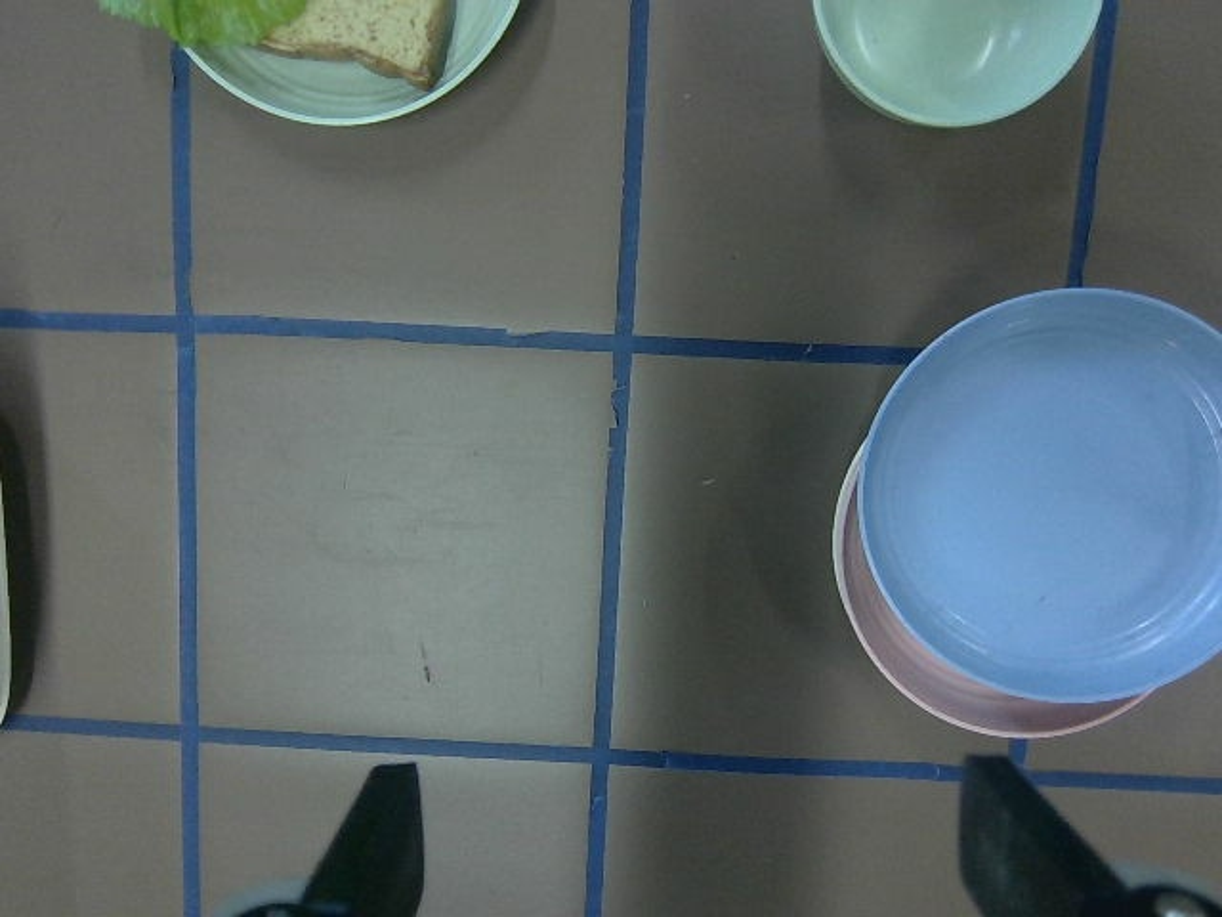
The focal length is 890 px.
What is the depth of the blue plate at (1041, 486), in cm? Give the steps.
Real size ≈ 21.8 cm
Edges: (1040, 293), (1040, 698)
Size in the image = 698 - 293 = 405 px
Depth = focal length * real size / size in the image = 890 * 21.8 / 405 = 47.9 cm
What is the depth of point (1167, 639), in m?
0.473
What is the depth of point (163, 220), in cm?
48.3
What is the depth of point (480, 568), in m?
0.506
